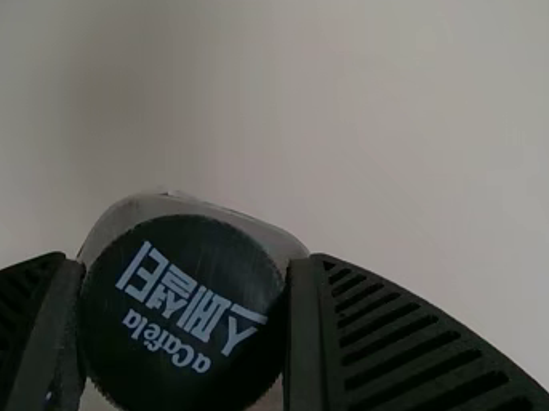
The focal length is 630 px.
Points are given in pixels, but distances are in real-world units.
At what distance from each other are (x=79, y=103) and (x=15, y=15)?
6.3 cm

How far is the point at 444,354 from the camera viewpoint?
9.3cm

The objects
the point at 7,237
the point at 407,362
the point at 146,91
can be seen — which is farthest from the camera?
the point at 146,91

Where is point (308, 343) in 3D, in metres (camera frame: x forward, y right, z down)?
(0.099, 0.005, 0.022)

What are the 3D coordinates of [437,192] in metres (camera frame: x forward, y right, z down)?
(0.291, 0.074, -0.006)

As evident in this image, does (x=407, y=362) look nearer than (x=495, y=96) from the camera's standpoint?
Yes

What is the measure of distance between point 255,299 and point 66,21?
25.0 centimetres

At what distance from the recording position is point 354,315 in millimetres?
106

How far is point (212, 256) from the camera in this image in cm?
11.6

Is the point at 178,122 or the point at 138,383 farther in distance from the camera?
the point at 178,122

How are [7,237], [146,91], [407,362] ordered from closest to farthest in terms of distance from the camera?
[407,362] < [7,237] < [146,91]

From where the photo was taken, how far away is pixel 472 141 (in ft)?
0.98

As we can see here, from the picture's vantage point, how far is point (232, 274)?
116mm

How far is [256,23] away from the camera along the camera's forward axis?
31.5 centimetres

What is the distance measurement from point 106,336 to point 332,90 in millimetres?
217

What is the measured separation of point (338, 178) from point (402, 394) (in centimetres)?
21.0

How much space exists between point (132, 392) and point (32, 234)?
0.19 meters

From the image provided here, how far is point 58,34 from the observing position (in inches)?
12.27

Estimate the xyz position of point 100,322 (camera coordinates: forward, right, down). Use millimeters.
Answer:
(112, -32, 21)

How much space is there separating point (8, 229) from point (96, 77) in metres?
0.09

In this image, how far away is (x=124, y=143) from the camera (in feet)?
0.97

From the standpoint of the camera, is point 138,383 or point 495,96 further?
point 495,96

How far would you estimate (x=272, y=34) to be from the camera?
0.31 m
